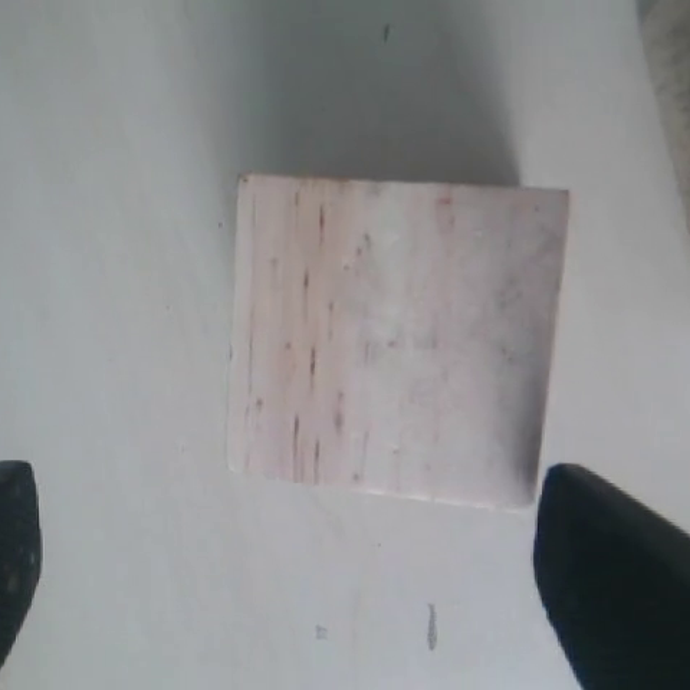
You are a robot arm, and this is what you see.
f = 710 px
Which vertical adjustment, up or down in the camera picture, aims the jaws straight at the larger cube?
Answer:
Up.
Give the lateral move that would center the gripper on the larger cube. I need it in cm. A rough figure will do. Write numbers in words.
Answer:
Right by two centimetres.
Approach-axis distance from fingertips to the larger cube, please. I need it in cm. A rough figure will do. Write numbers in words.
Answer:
Two centimetres.
